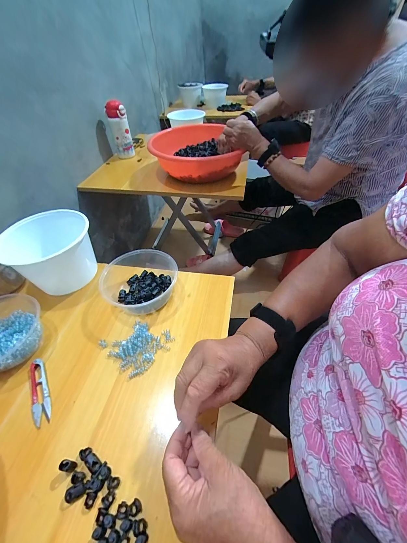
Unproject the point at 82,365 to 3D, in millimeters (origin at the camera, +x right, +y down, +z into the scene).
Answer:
(-198, 154, 381)

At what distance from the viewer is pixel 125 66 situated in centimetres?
94.4

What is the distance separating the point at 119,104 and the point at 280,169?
24.47 inches

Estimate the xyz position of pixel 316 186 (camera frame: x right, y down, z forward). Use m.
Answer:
(0.329, -0.247, 0.676)

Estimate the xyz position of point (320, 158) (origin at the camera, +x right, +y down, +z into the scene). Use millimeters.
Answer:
(327, -315, 648)

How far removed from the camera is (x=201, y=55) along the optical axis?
183.7 cm

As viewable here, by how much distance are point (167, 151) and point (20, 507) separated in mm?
1004

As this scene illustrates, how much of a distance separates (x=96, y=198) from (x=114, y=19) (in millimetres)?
635

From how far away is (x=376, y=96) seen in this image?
20.59 inches

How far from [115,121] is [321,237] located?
877 millimetres

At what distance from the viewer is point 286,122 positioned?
4.447 feet

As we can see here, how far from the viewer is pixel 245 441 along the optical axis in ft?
2.300

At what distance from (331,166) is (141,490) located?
77.3 cm

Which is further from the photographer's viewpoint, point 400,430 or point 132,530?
point 132,530

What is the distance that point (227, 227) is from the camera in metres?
1.369

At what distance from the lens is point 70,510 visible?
0.870 ft

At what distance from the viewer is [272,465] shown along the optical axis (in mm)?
661

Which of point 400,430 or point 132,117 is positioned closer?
point 400,430

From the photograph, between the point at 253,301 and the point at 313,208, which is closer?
the point at 313,208

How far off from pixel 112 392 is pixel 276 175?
2.340 ft

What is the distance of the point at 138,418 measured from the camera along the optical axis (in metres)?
0.330

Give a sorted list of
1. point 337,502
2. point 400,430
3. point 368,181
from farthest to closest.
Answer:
1. point 368,181
2. point 337,502
3. point 400,430

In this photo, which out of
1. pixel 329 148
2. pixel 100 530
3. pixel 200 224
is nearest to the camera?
pixel 100 530
